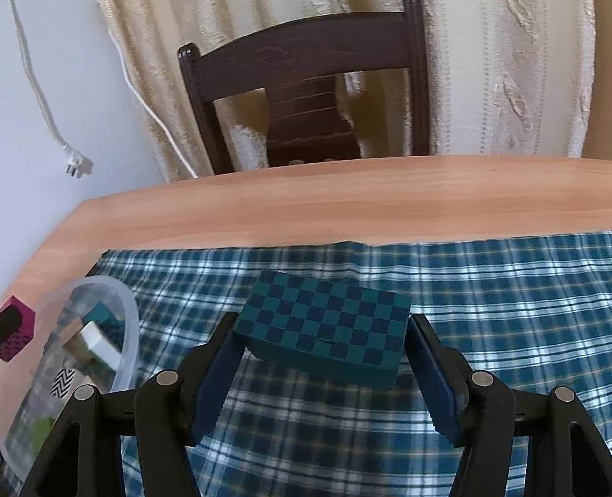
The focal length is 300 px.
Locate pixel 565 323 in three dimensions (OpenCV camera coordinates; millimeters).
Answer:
(177, 54, 147)

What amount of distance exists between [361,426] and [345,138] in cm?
39.1

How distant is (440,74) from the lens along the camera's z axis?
1.161 feet

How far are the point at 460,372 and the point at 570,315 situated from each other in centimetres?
16.0

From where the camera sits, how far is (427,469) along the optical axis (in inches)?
4.58

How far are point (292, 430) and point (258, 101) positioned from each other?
0.592 meters

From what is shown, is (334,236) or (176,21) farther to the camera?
(176,21)

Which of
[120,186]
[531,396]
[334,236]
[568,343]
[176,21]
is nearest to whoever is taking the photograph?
[531,396]

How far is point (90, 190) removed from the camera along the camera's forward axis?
2.027 feet

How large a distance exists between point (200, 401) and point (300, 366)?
0.042 m

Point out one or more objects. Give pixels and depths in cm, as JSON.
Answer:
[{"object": "blue plaid cloth", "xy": [545, 323], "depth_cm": 15.4}]

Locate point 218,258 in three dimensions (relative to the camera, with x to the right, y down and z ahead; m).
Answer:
(-0.083, 0.009, 0.278)

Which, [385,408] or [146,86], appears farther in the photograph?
[146,86]

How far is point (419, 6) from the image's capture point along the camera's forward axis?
273 mm

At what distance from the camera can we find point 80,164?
0.570m

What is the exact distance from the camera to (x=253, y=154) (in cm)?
62.2

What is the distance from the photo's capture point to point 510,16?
0.331 meters

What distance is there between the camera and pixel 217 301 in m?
0.245
